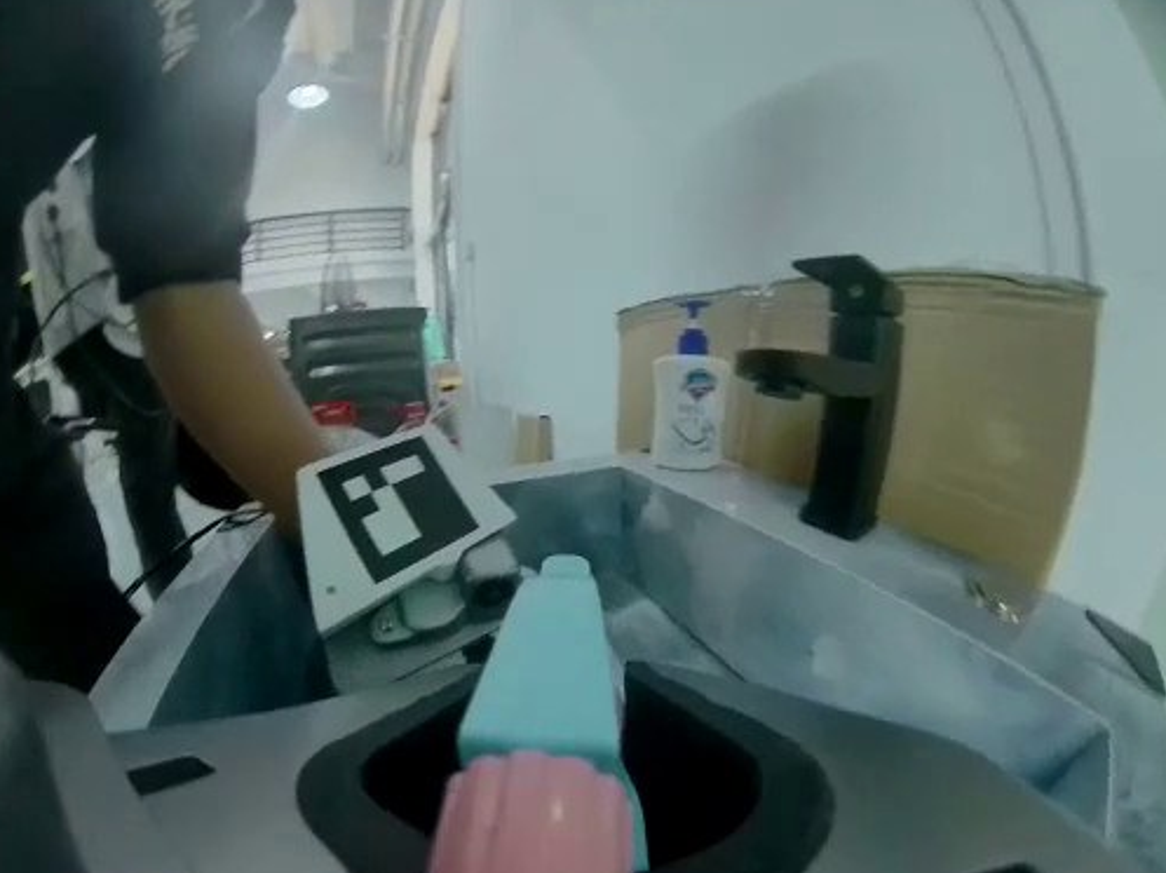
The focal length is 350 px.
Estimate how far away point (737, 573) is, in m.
0.252
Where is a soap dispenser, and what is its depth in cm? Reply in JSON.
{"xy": [686, 411], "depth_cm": 33.9}
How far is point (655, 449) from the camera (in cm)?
37.0
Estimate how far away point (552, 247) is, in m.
0.777
